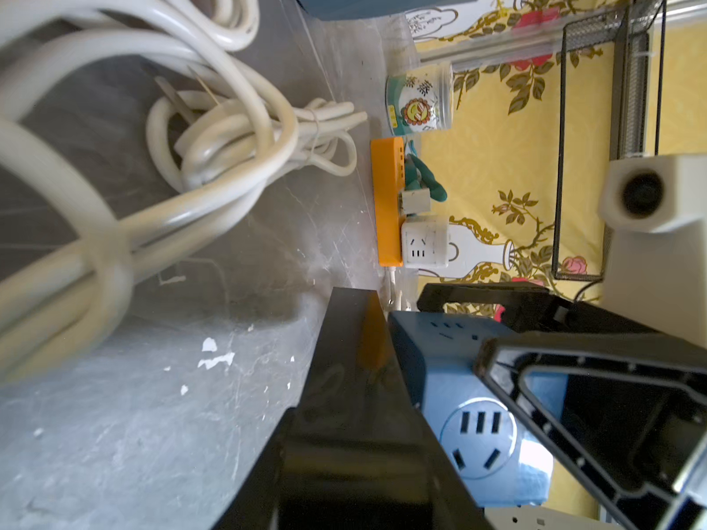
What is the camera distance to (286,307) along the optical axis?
0.705ft

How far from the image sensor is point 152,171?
4.82 inches

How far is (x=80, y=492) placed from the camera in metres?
0.104

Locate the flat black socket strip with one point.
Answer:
(347,368)

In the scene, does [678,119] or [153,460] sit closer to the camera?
[153,460]

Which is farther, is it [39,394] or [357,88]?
[357,88]

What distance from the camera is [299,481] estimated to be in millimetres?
60

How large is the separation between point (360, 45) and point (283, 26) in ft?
0.521

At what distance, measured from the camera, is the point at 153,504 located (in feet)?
0.424

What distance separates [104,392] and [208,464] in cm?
7.2

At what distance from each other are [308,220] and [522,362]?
17.6 centimetres

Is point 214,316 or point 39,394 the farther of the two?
point 214,316

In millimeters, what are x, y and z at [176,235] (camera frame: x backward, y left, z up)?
(-84, 51, 8)

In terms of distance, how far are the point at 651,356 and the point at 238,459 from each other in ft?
0.656

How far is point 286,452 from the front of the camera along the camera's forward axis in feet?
0.206

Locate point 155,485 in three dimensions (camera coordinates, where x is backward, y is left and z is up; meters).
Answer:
(-0.130, 0.087, -0.090)

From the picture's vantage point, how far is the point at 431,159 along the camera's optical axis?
737 millimetres

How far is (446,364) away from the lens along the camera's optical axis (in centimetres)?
11.2
